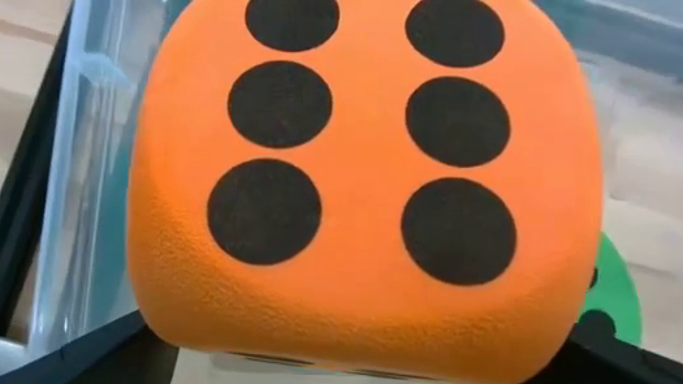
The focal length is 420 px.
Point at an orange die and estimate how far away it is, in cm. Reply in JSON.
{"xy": [366, 182], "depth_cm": 6.4}
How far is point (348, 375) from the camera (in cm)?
25.4
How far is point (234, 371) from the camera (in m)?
0.251
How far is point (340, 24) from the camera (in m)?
0.070
